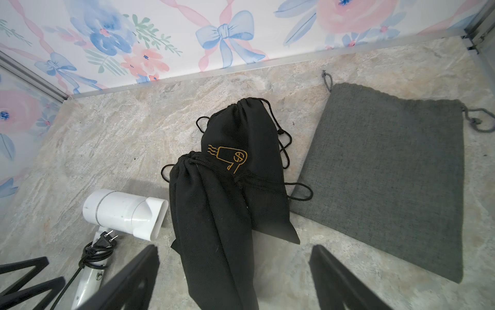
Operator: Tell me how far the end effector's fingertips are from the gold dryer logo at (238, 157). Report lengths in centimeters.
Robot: That's about 20.3 cm.
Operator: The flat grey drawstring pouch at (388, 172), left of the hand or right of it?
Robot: right
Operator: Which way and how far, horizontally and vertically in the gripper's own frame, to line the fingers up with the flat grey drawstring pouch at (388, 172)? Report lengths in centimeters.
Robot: The gripper should go 23.8 cm right and 5.7 cm down.
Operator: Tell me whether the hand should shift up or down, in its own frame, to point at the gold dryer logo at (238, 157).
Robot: To aim directly at the gold dryer logo at (238, 157), the end effector must shift, in its own frame, down.
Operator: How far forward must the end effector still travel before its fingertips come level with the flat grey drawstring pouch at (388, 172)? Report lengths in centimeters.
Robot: 17.4 cm.
